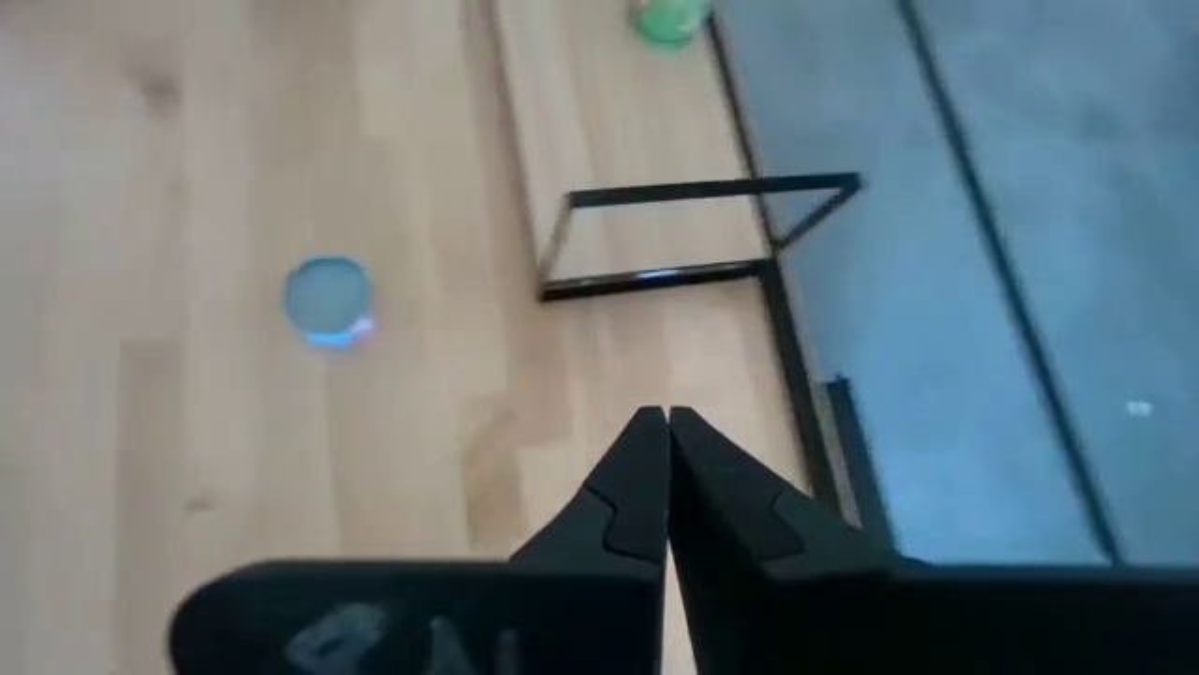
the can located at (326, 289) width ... 63 millimeters
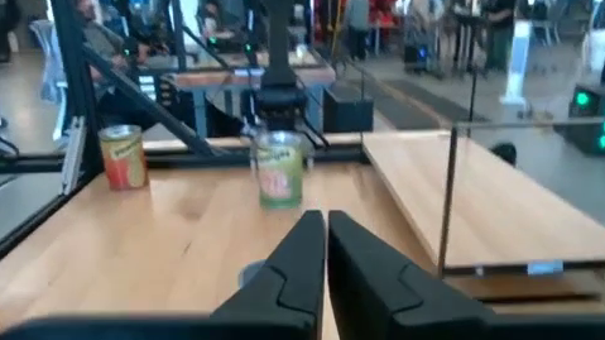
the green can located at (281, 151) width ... 67 millimeters
